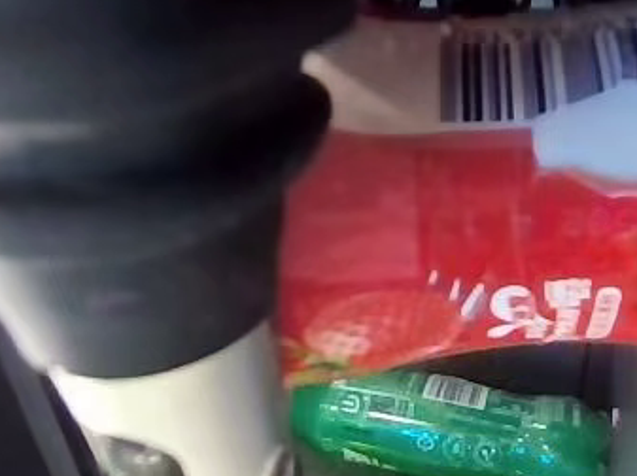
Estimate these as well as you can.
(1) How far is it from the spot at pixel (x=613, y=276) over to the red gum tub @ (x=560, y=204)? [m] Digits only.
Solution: 0.012
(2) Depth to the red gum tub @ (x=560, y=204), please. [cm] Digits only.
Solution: 7.2
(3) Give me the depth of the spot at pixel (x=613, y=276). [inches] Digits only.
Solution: 2.8
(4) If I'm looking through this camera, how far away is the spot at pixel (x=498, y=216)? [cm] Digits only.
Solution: 7.4
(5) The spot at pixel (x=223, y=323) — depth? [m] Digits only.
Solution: 0.068
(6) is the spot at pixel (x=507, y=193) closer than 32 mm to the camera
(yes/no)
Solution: no
